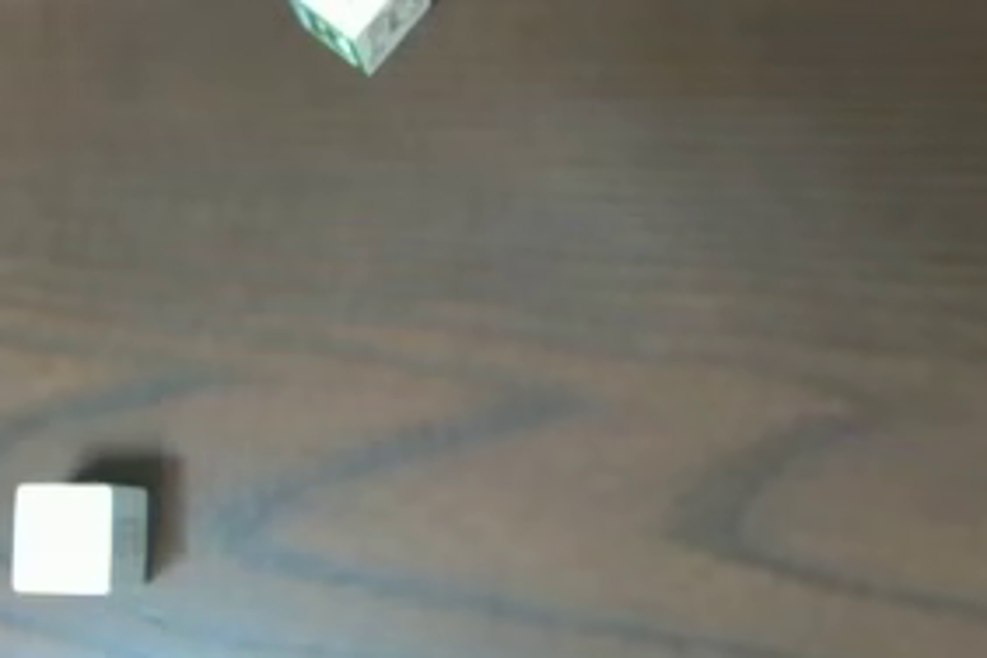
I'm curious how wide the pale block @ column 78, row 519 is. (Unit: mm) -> 38 mm.
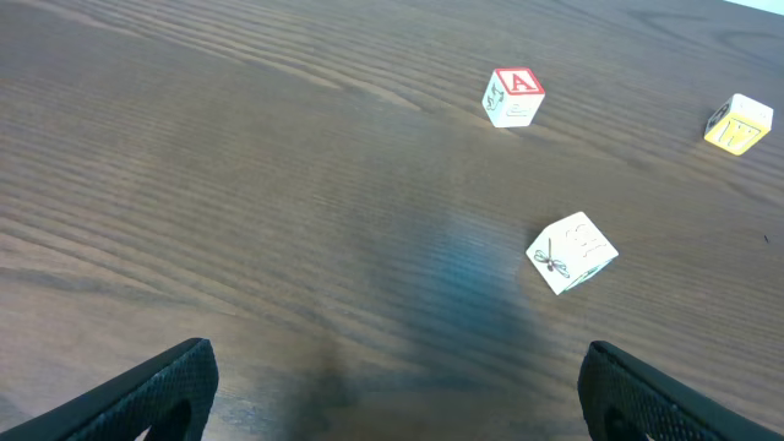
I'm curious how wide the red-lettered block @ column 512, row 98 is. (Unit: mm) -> 42 mm.
